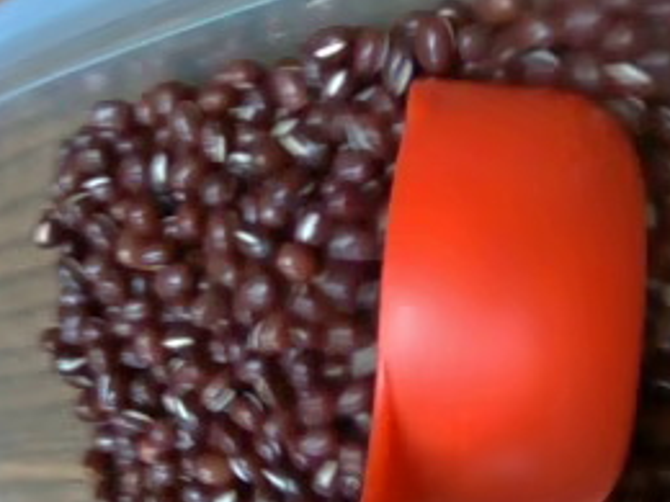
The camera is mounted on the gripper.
[request] Which one is more distant from the lens: the spot at (526, 307) or the spot at (465, 73)? Answer in a sentence.
[reply] It's the spot at (465, 73).
[request] So how far away from us is the spot at (47, 78) in this picture? Tell me briefly.
[reply] Around 21.1 cm.
[request] At what distance from the camera does the spot at (570, 474) appear? Tell me briefly.
[reply] Somewhere near 10.1 cm.
[request] Say whether the spot at (277, 444) sits closer to the lens than the spot at (555, 477) does.
[reply] No
[request] Quick sanity check: the spot at (60, 60) more than 50 cm out from the camera?
[reply] No
[request] For the log: distance between the spot at (570, 474) and the spot at (555, 477)? Answer in a sentence.
[reply] That's roughly 0.2 cm.
[request] What's the distance between the spot at (47, 78) and the spot at (465, 73)? Answer in a sentence.
[reply] My estimate is 12.3 cm.
[request] How far are the spot at (526, 307) and the spot at (60, 60) from each other? Tell me briefly.
[reply] Just about 15.1 cm.
